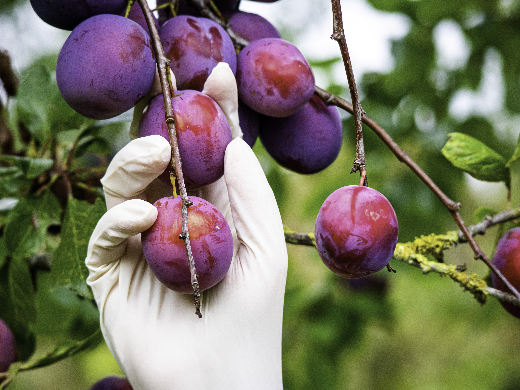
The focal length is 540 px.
10 cm of clearance, enough for the red-blushed plum near (x=105, y=66)?
Options: Yes | No
Yes
